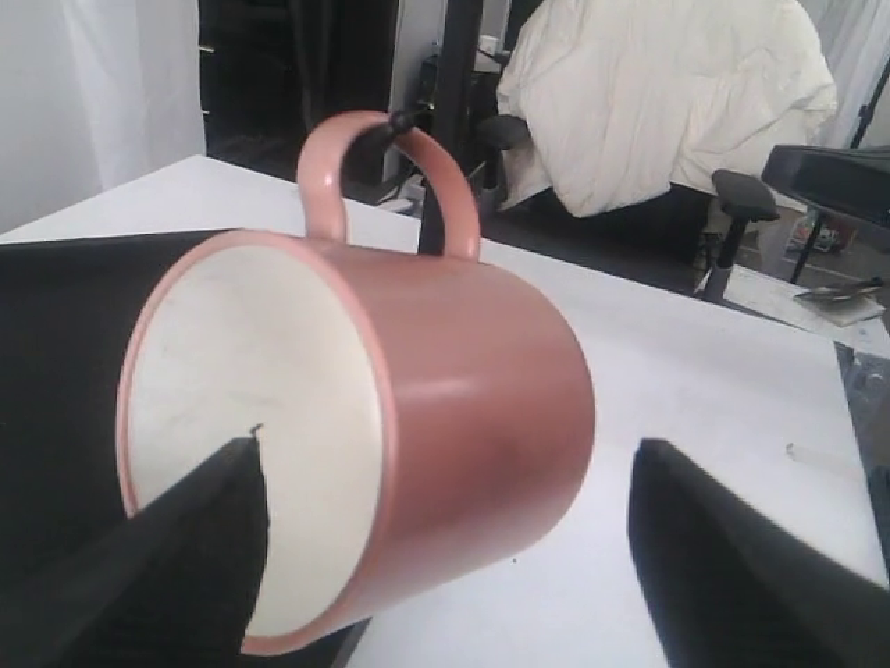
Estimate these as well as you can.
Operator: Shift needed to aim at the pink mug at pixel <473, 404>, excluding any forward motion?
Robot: The offset is 4 millimeters to the right and 6 millimeters up.
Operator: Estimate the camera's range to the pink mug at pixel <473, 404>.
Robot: The pink mug at pixel <473, 404> sits about 134 millimeters away.
